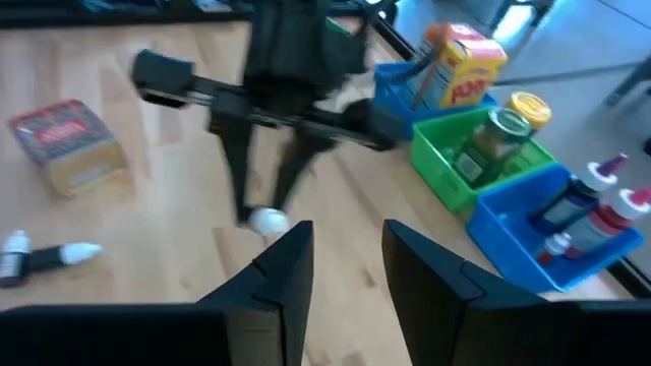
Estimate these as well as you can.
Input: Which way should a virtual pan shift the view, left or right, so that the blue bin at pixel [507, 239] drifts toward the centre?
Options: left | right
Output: right
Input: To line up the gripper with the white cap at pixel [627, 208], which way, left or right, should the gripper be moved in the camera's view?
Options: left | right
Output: right
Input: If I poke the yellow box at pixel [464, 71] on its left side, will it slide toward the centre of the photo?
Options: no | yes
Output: no
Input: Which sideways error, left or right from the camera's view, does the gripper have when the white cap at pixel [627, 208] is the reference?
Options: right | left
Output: left
